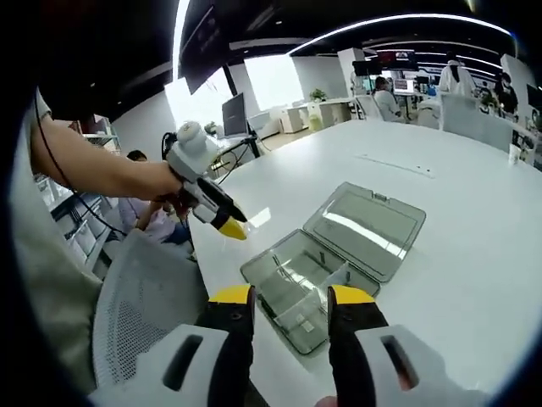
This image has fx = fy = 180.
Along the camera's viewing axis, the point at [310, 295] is 0.18 meters out.
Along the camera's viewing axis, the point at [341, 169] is 0.53 meters out.
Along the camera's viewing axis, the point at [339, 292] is 0.09 meters out.
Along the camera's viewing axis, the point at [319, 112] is 3.42 meters out.
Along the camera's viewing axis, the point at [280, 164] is 0.71 meters out.
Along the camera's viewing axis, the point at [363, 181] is 0.44 meters out.
